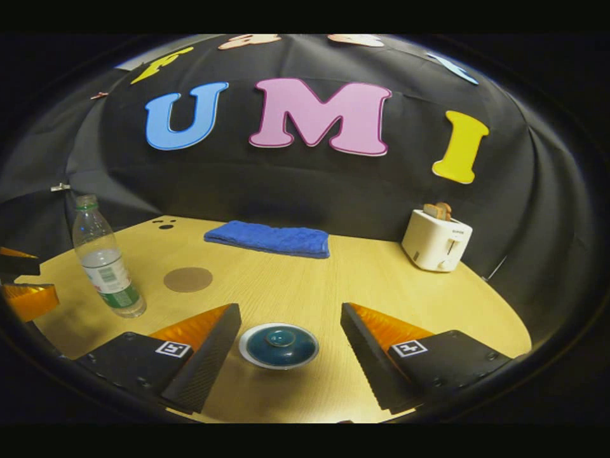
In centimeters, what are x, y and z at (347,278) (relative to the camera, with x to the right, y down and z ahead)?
(10.2, 13.0, 45.6)

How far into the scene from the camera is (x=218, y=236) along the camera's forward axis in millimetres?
586

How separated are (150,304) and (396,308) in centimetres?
46.6

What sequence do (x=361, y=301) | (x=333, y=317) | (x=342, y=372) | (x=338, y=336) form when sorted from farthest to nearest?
1. (x=361, y=301)
2. (x=333, y=317)
3. (x=338, y=336)
4. (x=342, y=372)

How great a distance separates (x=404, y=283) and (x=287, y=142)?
1.804 feet

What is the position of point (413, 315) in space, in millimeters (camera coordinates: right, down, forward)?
(214, 186, 322)

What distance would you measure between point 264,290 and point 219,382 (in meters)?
0.232

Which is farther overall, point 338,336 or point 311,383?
point 338,336

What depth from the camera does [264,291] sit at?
0.377 metres

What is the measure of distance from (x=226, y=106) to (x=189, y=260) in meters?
0.549

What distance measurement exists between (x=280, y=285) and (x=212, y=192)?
49.6cm

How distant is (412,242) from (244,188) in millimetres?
603

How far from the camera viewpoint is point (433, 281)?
1.475ft

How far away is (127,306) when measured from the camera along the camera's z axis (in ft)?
0.656

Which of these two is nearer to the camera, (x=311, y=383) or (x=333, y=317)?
(x=311, y=383)

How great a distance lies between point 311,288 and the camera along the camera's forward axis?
0.404 metres

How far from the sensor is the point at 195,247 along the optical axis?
52.7 centimetres

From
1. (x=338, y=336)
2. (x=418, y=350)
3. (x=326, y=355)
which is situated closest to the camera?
(x=418, y=350)

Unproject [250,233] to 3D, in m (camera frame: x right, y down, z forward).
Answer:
(-0.174, 0.014, 0.626)

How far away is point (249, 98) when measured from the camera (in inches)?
19.52

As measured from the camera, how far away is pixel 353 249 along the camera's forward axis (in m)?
0.627

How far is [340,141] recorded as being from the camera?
54.3cm

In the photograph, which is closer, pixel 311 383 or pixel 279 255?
pixel 311 383
